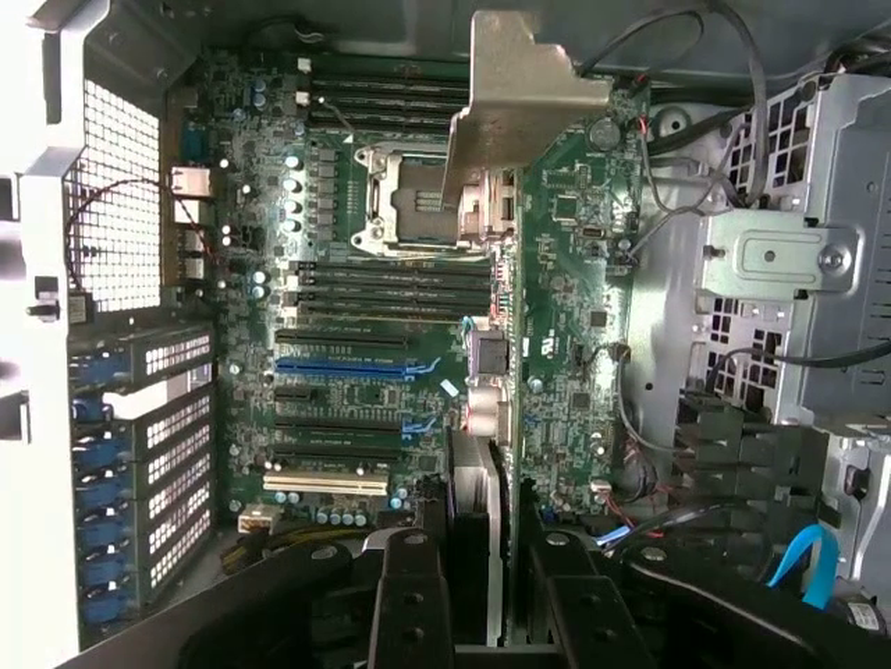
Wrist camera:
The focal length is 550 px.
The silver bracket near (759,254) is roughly 48 millimetres across.
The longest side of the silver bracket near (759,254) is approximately 87 millimetres.
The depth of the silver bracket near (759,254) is 299 millimetres.
